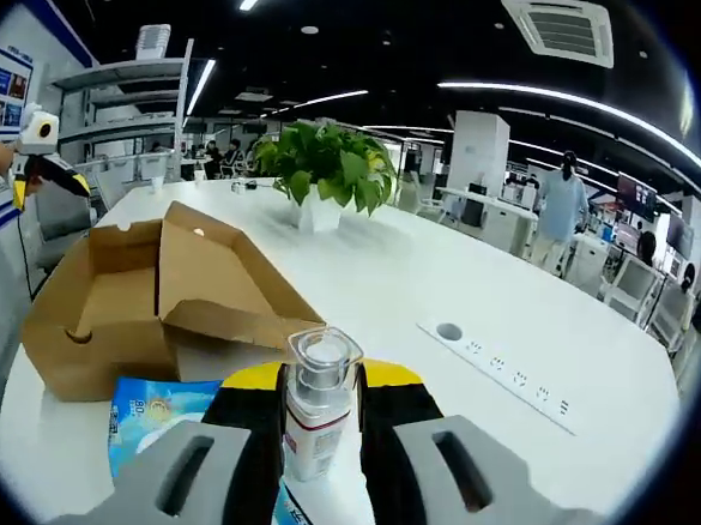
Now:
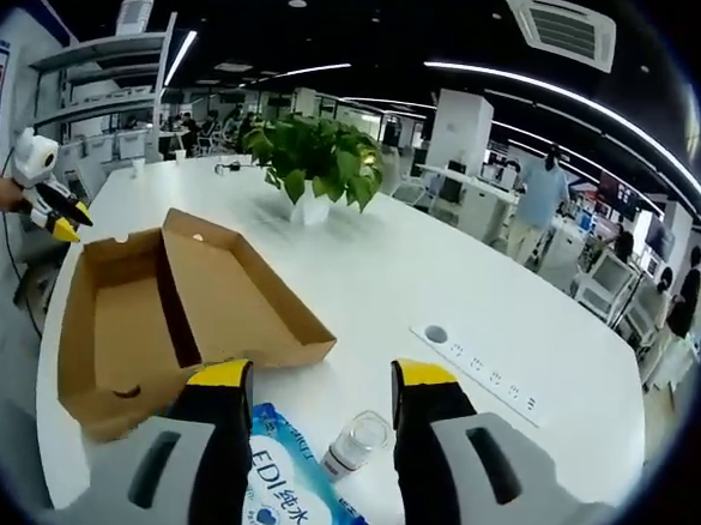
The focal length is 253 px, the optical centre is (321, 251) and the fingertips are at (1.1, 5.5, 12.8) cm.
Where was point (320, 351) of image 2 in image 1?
[303, 331]
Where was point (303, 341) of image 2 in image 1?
[283, 316]
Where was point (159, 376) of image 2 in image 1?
[119, 326]
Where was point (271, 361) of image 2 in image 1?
[243, 334]
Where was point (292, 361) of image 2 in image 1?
[272, 340]
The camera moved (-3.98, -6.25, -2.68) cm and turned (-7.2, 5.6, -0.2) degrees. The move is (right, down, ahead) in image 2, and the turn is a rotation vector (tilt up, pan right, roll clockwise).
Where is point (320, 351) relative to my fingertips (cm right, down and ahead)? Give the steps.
In image 1: (303, 331)
Lens distortion: small
With the camera's turn undone = (303, 331) rotated by (7.2, -5.6, 0.2) degrees = (279, 298)
Parallax in y = 298 - 351 = -53 px
Pixels from centre = 298 - 251 = 47 px
Depth = (focal length · move down - pixels from centre · move ahead) / parallax = (253 · (-6.25) - 47 · (-2.68)) / (-53) = (-1581.25 - (-125.96)) / (-53) = -1455.29 / (-53) = 27.5 cm
Right of the camera ≈ -0.1 cm
Down from the camera ≈ 11.4 cm
From the fingertips = (right, down, depth) - fingertips = (-0.1, 11.4, 27.5) - (1.1, 5.5, 12.8) = (-1.2, 5.9, 14.7) cm
If I closed now, would that point be between the fingertips? no
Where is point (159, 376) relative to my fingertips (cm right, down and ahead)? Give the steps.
In image 1: (119, 326)
Lens distortion: too large to triangulate
Depth ≈ 15.2 cm
Right of the camera ≈ -12.7 cm
Down from the camera ≈ 9.9 cm
From the fingertips = (right, down, depth) - fingertips = (-12.7, 9.9, 15.2) - (1.1, 5.5, 12.8) = (-13.8, 4.4, 2.4) cm
If I closed now, would that point be between the fingertips? no
